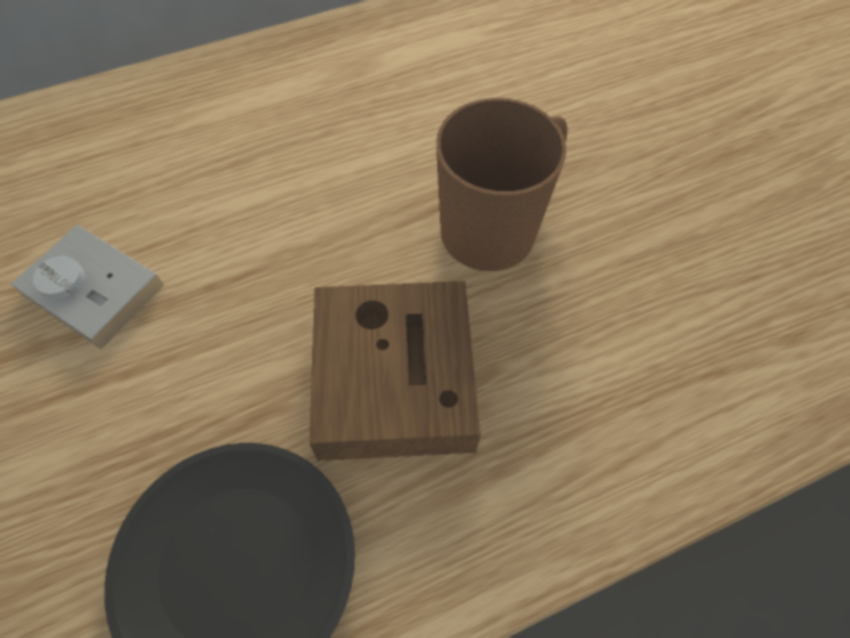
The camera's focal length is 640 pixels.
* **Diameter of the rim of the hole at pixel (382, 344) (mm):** 9
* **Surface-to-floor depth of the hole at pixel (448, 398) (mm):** 13
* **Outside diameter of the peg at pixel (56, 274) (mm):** 32
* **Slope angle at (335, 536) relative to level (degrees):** 25
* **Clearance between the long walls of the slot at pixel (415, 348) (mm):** 11
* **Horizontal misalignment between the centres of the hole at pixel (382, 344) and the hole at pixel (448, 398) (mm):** 56
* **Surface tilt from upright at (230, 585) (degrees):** 90
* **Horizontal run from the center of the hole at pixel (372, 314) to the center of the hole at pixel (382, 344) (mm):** 23
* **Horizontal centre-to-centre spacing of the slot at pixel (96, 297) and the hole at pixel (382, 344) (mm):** 210
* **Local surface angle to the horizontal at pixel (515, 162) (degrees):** 87
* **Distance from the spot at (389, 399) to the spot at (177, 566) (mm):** 160
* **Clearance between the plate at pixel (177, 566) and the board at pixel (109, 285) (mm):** 113
